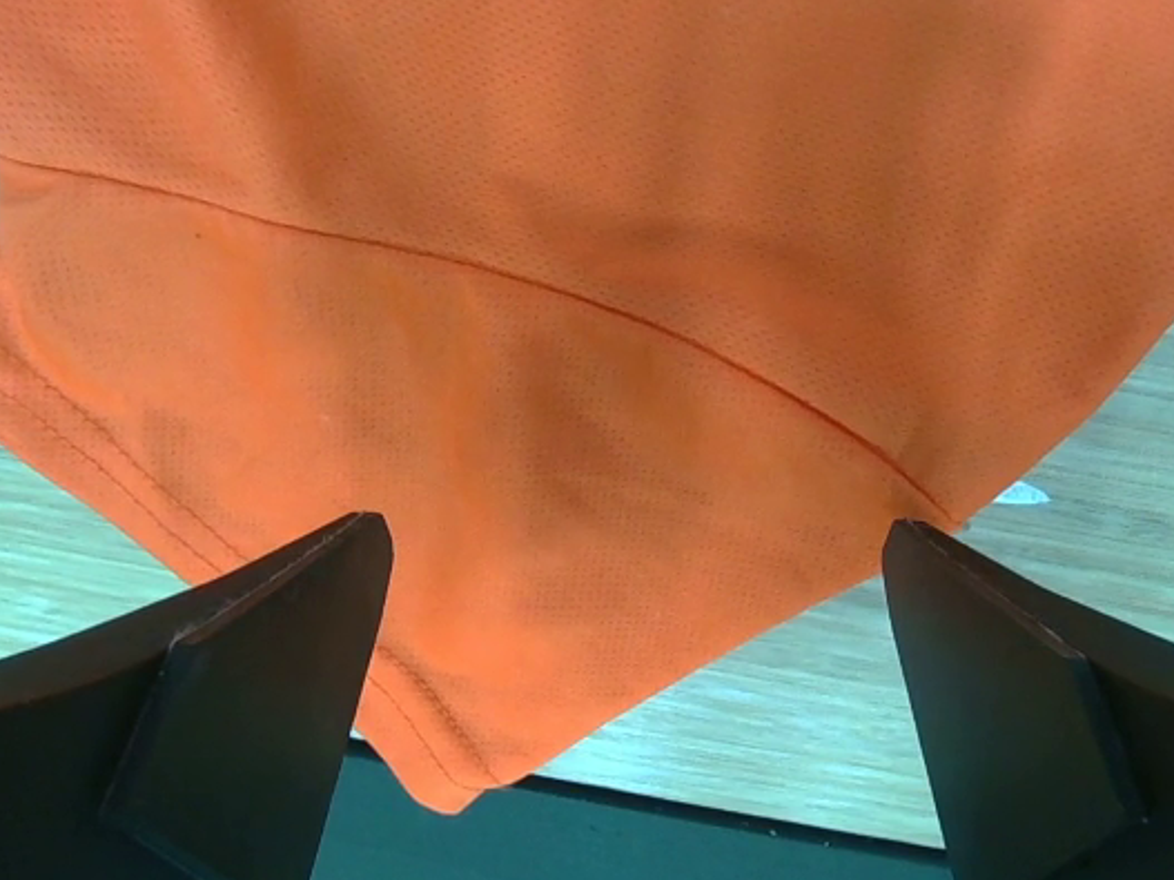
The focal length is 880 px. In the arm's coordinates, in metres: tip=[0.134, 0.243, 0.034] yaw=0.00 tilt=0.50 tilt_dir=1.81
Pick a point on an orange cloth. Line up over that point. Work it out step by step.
Orange cloth: at (649, 248)
Spot straight below the gripper: (647, 481)
Error right in the picture ≈ 0.000 m
Error up in the picture ≈ 0.046 m
Picture right, in the arm's axes = (cos(yaw), sin(yaw)) = (cos(0.00), sin(0.00)) = (1.000, 0.000)
Picture up, in the arm's axes = (-sin(yaw), cos(yaw)) = (0.000, 1.000)
Move = error right × picture right + error up × picture up = 0.000 × (1.000, 0.000) + 0.046 × (0.000, 1.000) = (0.000, 0.046) m
New position = tip + move = (0.134, 0.243) + (0.000, 0.046) = (0.134, 0.289) m
Length of the move = √(0.000² + 0.046²) = 0.046 m
Lined up to begin with (within 0.02 m)? 0.046 ≥ 0.02, so no
